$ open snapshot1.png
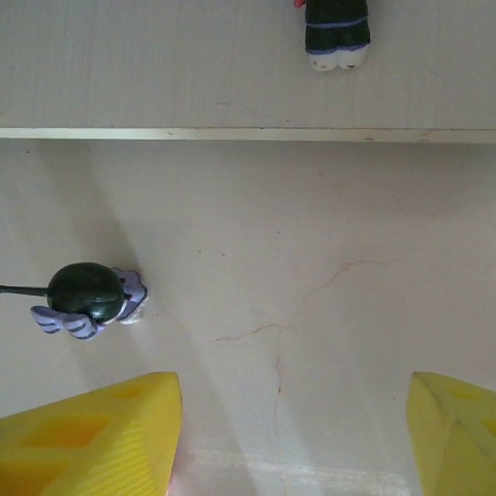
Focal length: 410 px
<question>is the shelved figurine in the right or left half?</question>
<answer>left</answer>
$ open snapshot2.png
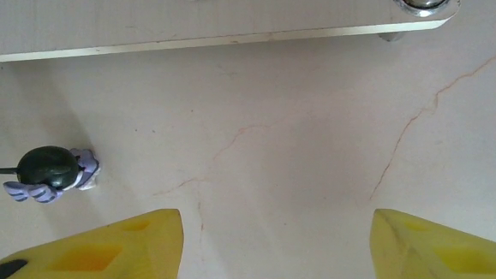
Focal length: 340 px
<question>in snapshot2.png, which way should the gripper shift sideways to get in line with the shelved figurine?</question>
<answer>left</answer>
